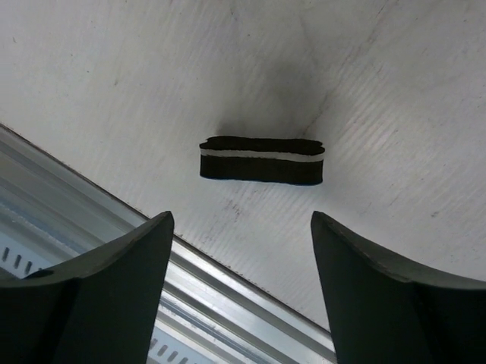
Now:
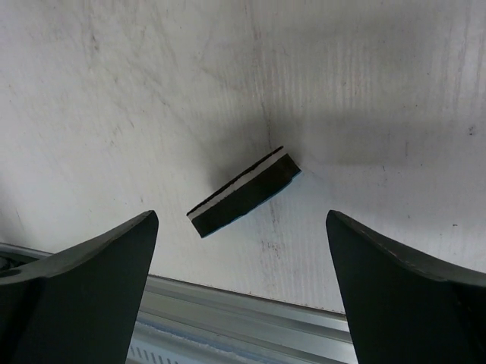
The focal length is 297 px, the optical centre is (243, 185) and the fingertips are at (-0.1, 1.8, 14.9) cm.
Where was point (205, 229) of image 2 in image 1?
[210, 172]
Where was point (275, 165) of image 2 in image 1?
[314, 163]
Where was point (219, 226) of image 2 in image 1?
[226, 177]
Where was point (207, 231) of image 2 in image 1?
[210, 175]
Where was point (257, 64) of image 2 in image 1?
[350, 61]
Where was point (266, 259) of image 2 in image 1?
[221, 216]
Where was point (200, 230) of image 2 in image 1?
[203, 169]
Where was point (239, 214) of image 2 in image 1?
[256, 179]
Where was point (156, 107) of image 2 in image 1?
[219, 8]
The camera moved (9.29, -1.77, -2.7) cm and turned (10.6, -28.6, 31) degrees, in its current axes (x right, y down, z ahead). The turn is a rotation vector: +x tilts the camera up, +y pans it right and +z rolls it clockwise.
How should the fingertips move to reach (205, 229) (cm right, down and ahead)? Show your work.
Same point in image 1: (210, 172)
Lens distortion: small
Corrected for the turn = (210, 172) rotated by (-10.6, 28.6, -31) degrees = (371, 205)
Parallax in x = 371 − 205 = 166 px
Pixels from centre = 371 − 243 = 128 px
Depth = (focal length × move right − pixels from centre × move ahead) ÷ parallax = (297 × 9.29 − 128 × (-2.7)) ÷ 166 = (2759.13 − (-345.6)) ÷ 166 = 3104.73 ÷ 166 = 18.7 cm
Right of the camera = (x − centre x) × depth ÷ focal length = (205 − 243) × 18.7 ÷ 297 = -2.4 cm
Down from the camera = (y − centre y) × depth ÷ focal length = (229 − 185) × 18.7 ÷ 297 = 2.8 cm
From the fingertips = (right, down, depth) − fingertips = (-2.4, 2.8, 18.7) − (-0.1, 1.8, 14.9) = (-2.3, 1.0, 3.8) cm
Between the fingers? no
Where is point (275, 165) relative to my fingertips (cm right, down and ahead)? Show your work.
Same point in image 1: (314, 163)
Lens distortion: small
Corrected for the turn = (314, 163) rotated by (-10.6, 28.6, -31) degrees = (485, 128)
Parallax in x = 485 − 275 = 210 px
Pixels from centre = 485 − 243 = 242 px
Depth = (focal length × move right − pixels from centre × move ahead) ÷ parallax = (297 × 9.29 − 242 × (-2.7)) ÷ 210 = (2759.13 − (-653.4)) ÷ 210 = 3412.53 ÷ 210 = 16.3 cm
Right of the camera = (x − centre x) × depth ÷ focal length = (275 − 243) × 16.3 ÷ 297 = 1.8 cm
Down from the camera = (y − centre y) × depth ÷ focal length = (165 − 185) × 16.3 ÷ 297 = -1.1 cm
From the fingertips = (right, down, depth) − fingertips = (1.8, -1.1, 16.3) − (-0.1, 1.8, 14.9) = (1.9, -2.9, 1.4) cm
Between the fingers? no
